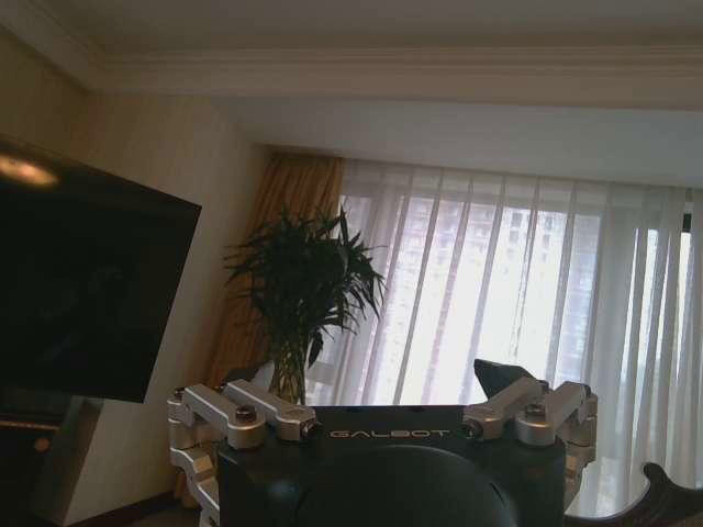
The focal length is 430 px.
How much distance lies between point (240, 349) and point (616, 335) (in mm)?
2076

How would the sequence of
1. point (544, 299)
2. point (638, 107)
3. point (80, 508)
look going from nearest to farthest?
point (638, 107), point (80, 508), point (544, 299)

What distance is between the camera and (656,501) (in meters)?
1.53

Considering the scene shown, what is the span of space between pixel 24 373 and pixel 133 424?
0.65 m

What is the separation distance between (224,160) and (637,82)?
78.50 inches

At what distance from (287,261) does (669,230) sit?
6.597 feet

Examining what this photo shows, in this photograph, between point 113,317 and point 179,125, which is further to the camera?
point 179,125

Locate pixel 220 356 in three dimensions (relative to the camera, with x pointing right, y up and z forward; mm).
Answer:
(-807, -536, 2614)

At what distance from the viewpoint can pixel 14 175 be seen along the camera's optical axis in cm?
166.6

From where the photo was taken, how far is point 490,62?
176.1 centimetres

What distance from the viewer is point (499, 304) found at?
94.40 inches

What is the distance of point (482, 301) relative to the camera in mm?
2425

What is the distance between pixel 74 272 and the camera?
68.85 inches

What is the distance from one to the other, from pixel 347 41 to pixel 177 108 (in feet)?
3.17

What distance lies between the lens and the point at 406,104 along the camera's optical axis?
1906 millimetres

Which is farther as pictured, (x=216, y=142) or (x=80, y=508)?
(x=216, y=142)

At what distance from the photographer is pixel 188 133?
7.303 feet

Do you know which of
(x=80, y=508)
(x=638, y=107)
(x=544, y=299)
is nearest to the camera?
(x=638, y=107)

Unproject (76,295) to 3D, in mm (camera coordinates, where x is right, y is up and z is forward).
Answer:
(-1129, -115, 1749)

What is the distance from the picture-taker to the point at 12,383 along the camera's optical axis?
5.346 ft

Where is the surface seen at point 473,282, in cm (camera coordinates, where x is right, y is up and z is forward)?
(68.6, -8.4, 246.5)

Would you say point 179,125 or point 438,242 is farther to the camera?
point 438,242

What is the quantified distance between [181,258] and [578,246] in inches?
81.09
